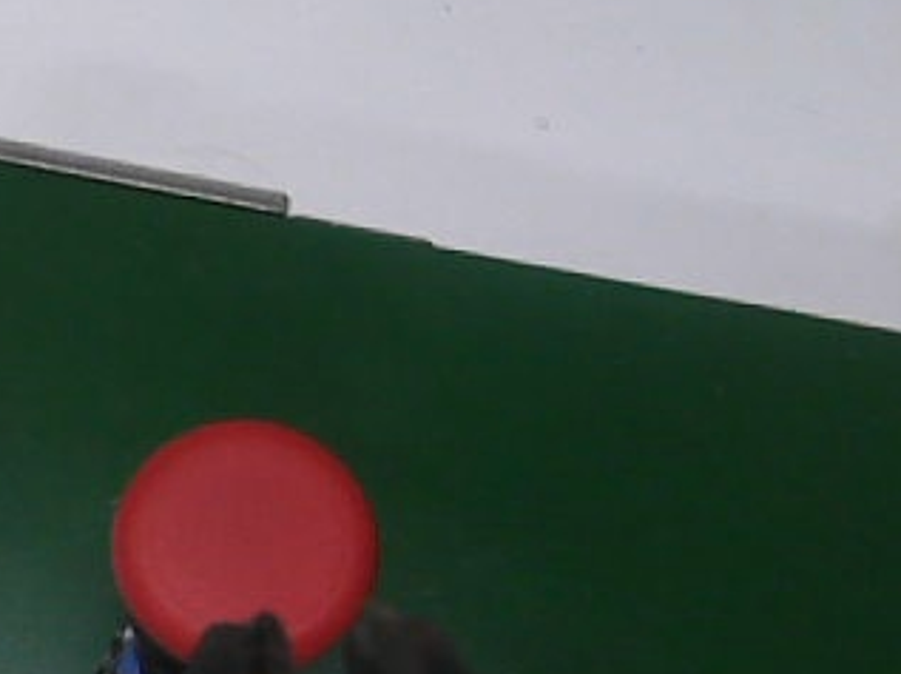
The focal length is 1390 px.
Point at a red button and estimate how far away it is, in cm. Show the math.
Location: (245, 524)
Edges: (115, 541), (376, 541)
Size in pixels = 376 − 115 = 261 px
Real size ≈ 4.0 cm
Distance from the camera = focal length × real size ÷ size in pixels = 1390 × 4.0 ÷ 261 = 21.3 cm
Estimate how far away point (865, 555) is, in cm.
29.7
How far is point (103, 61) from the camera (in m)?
0.396
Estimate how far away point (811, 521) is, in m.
0.298
